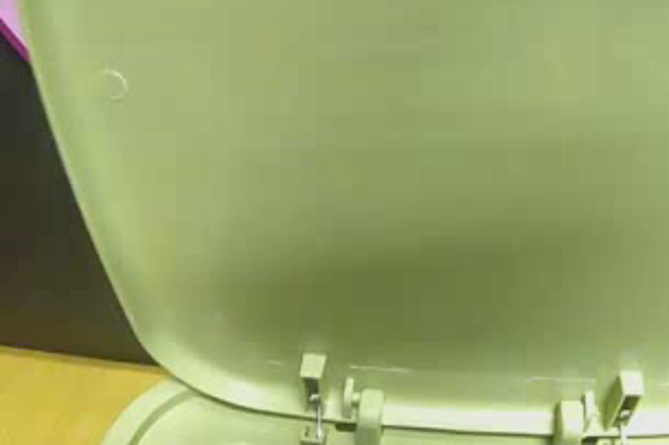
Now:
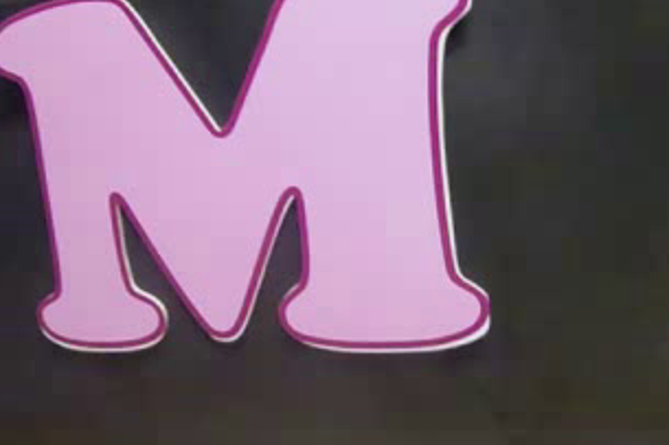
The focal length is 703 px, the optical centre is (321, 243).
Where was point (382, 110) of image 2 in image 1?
out of view
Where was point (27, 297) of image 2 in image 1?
out of view
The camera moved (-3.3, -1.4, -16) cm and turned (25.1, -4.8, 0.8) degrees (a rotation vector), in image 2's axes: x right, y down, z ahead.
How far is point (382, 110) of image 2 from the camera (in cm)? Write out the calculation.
Same point in image 1: out of view, so can't triangulate
Depth ≈ 44.4 cm
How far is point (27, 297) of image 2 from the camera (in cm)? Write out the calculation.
Same point in image 1: out of view, so can't triangulate
Depth ≈ 54.5 cm
